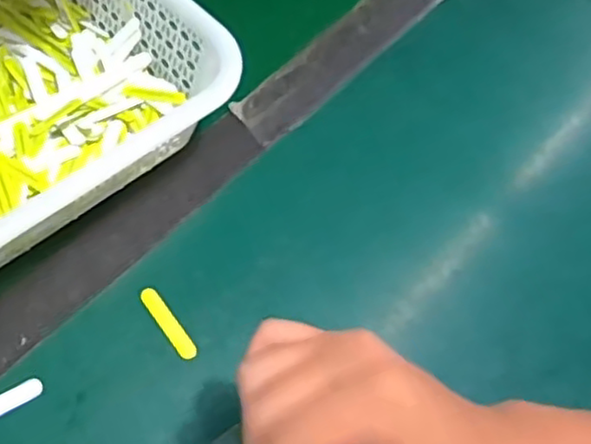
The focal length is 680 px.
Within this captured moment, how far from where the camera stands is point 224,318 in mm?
428

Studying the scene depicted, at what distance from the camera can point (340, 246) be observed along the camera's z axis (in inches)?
18.27

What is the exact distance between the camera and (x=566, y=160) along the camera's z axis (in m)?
0.534

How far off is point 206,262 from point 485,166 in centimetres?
21.1

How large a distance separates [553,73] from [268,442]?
41.1cm

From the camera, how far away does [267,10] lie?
130.4cm

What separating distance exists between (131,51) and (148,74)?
28mm

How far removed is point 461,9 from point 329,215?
24.0 cm

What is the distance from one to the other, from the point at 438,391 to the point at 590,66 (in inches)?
14.95

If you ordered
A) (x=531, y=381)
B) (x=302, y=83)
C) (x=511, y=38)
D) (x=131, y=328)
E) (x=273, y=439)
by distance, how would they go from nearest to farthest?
(x=273, y=439) < (x=131, y=328) < (x=531, y=381) < (x=302, y=83) < (x=511, y=38)

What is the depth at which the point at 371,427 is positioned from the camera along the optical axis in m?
0.275

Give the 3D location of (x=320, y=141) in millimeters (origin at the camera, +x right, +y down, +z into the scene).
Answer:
(15, -58, 506)

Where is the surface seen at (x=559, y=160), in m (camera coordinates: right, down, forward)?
(0.177, -0.044, 0.533)

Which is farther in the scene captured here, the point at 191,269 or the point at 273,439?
the point at 191,269

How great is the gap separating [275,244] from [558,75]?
27.2cm

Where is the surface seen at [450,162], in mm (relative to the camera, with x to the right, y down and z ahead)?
(103, -43, 518)

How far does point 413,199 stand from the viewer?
19.44 inches

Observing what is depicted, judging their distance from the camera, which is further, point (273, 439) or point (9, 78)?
point (9, 78)

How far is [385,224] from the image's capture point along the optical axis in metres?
0.477

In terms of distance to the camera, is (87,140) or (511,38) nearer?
(87,140)

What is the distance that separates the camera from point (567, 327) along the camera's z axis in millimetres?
481

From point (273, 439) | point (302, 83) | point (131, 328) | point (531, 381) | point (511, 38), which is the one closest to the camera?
point (273, 439)

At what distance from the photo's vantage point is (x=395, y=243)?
472 millimetres
